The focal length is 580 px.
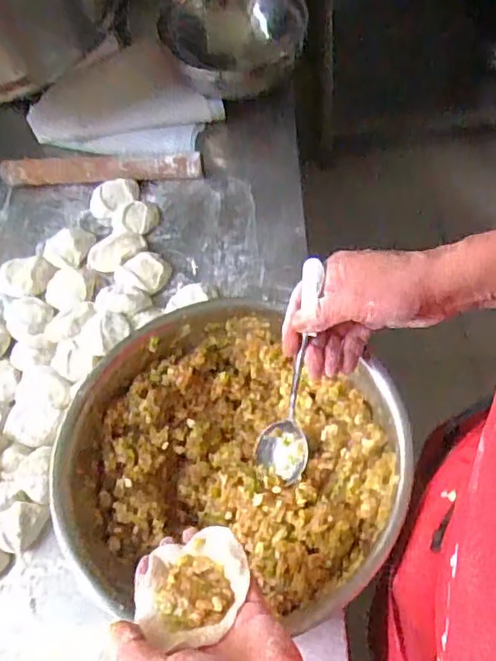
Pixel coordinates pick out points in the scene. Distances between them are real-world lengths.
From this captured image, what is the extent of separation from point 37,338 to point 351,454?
32.3 centimetres

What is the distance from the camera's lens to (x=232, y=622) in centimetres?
32.8

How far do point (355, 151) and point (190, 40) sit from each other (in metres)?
1.047

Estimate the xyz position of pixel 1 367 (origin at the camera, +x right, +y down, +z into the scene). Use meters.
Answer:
(-0.229, 0.037, 0.564)

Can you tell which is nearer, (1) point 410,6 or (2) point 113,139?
(2) point 113,139

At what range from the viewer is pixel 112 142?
0.676 metres

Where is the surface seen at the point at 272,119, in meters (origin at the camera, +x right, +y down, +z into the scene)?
(0.031, -0.245, 0.698)

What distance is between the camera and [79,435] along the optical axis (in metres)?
0.448

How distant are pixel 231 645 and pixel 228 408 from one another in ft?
0.714

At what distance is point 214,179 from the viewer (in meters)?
0.652

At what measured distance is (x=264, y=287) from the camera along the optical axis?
0.584m

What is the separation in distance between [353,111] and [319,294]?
1283 millimetres

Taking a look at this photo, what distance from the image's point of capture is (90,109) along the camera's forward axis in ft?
2.217

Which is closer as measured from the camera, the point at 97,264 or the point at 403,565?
the point at 403,565

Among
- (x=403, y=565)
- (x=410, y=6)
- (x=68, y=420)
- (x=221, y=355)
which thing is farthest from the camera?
(x=410, y=6)

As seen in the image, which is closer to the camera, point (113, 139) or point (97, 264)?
point (97, 264)

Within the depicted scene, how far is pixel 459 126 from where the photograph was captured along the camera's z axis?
5.106ft

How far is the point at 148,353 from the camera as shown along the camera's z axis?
49.0 cm

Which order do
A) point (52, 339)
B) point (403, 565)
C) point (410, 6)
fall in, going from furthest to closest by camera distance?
point (410, 6)
point (52, 339)
point (403, 565)

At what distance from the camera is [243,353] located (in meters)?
0.501

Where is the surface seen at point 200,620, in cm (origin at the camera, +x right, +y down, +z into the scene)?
(-2.7, 16.9, 32.9)

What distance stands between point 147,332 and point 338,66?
3.761ft

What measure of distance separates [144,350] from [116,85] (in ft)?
1.176
